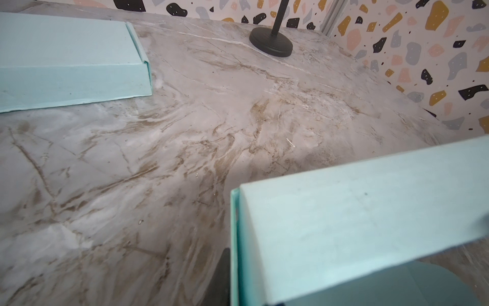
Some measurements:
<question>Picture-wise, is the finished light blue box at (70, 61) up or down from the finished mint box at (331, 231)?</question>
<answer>up</answer>
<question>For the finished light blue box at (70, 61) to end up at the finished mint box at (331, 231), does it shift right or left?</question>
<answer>right</answer>
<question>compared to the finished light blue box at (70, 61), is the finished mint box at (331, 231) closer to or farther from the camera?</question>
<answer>closer</answer>
